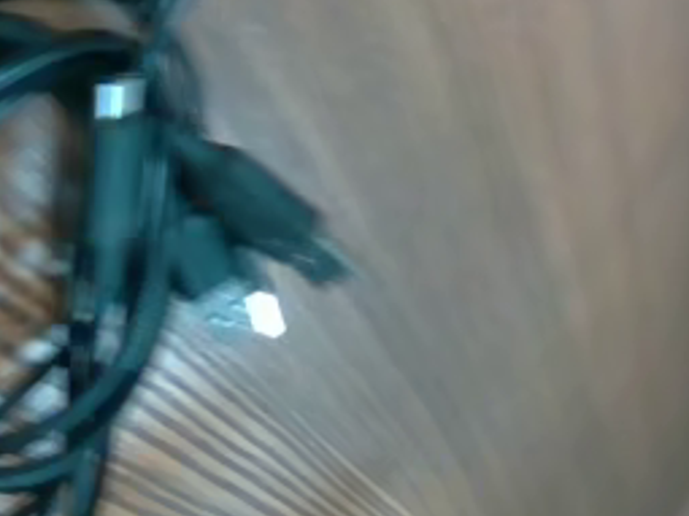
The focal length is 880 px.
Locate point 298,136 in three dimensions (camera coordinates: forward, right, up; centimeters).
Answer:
(22.0, -1.2, 2.9)

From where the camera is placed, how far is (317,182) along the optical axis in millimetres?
233

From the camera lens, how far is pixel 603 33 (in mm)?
323

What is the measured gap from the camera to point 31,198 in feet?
0.542

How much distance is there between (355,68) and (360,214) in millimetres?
44

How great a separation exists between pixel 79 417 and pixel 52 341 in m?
0.018

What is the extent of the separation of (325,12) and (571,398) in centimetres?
30.6

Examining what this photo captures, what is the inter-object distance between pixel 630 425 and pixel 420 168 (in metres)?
0.365

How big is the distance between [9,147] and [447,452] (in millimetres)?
256

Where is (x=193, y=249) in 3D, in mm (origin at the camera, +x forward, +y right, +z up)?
(194, -34, 2)

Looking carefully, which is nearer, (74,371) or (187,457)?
(74,371)

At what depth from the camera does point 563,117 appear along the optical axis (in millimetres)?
326

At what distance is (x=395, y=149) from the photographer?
0.255 meters

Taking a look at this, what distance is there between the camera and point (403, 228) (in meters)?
0.274

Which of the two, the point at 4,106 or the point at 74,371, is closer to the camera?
the point at 4,106

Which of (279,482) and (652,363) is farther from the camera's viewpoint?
(652,363)

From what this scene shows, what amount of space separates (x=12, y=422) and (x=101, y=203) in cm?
5.4

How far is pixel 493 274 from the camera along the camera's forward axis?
333 millimetres

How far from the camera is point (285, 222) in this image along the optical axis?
0.204m

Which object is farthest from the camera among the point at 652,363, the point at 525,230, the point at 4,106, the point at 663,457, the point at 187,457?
the point at 663,457

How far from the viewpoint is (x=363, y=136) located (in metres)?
0.239

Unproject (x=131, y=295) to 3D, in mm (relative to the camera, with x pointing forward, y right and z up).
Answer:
(184, -46, -8)

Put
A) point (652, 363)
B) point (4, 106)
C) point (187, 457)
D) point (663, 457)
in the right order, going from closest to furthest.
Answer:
point (4, 106)
point (187, 457)
point (652, 363)
point (663, 457)
